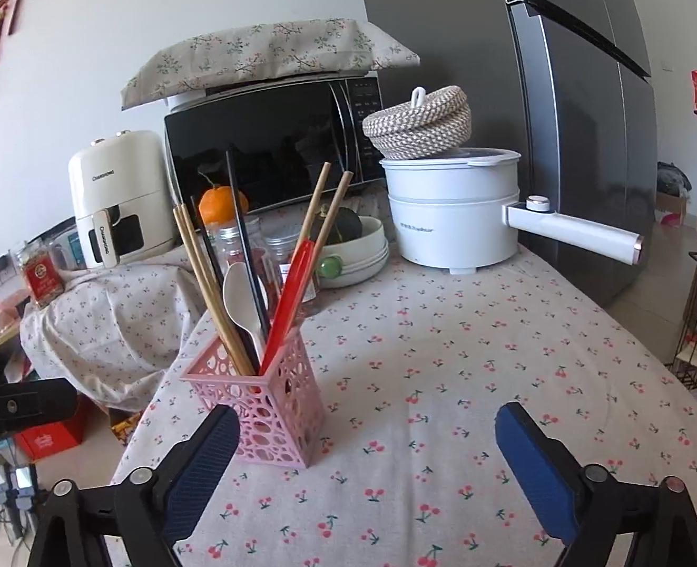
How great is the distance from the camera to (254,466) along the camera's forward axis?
0.235 metres

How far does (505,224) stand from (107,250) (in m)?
0.699

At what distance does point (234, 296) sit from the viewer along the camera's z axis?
0.246 meters

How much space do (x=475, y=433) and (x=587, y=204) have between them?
0.607 m

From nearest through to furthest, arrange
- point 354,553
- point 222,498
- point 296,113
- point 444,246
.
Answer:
point 354,553
point 222,498
point 444,246
point 296,113

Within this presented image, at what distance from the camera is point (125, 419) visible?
0.547 metres

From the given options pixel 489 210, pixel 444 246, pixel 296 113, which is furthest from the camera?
pixel 296 113

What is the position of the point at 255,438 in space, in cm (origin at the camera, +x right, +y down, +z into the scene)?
(-7.3, 11.6, 22.1)

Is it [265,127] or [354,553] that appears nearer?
[354,553]

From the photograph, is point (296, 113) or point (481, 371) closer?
point (481, 371)

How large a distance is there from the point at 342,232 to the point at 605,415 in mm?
422

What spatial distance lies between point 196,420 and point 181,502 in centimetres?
27.5

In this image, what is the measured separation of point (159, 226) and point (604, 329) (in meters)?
0.799

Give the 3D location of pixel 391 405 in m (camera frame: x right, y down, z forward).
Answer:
(0.038, 0.110, 0.277)

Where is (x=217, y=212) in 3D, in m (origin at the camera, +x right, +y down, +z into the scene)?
(-0.202, -0.112, 0.468)

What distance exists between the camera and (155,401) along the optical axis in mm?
326

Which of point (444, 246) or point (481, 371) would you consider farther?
point (444, 246)

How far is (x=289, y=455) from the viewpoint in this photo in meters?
0.223

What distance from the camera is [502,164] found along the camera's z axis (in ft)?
1.312

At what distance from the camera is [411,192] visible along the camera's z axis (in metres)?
0.458

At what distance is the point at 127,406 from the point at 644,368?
0.896 metres

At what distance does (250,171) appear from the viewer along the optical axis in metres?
0.588

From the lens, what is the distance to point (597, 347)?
0.273m
